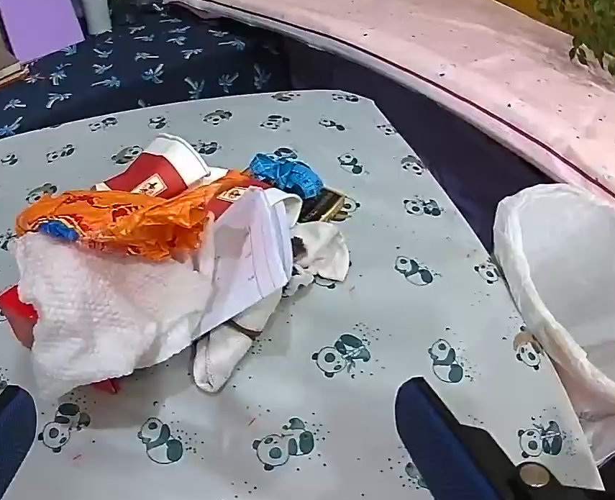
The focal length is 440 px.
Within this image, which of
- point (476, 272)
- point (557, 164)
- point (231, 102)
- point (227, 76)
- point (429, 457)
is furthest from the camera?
point (227, 76)

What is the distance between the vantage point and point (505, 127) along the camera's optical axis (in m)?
0.477

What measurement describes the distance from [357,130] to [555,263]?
0.278 metres

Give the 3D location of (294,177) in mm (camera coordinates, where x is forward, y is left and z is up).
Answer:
(342, 9, 56)

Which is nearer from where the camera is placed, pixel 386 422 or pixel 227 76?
pixel 386 422

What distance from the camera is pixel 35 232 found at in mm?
199

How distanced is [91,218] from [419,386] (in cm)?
16.6

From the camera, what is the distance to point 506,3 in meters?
0.982

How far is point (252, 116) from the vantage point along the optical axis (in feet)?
1.602

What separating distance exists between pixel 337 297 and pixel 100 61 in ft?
2.243

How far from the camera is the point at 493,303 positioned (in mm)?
314

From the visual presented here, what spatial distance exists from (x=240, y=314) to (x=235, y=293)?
20mm

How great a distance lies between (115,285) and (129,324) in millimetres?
21

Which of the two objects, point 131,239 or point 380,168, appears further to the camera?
point 380,168

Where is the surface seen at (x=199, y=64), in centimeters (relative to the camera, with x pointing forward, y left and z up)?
(73.0, 18.2, 33.6)

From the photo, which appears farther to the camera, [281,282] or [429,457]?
[281,282]

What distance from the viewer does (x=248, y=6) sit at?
0.742 m

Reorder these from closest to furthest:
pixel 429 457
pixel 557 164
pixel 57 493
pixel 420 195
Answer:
pixel 429 457
pixel 57 493
pixel 420 195
pixel 557 164

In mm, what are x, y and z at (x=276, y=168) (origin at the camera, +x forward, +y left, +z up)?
(363, 25, 67)

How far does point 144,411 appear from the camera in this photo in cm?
24.1

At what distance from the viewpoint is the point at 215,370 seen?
9.86 inches

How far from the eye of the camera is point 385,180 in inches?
16.38

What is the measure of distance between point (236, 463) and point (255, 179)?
21.2cm
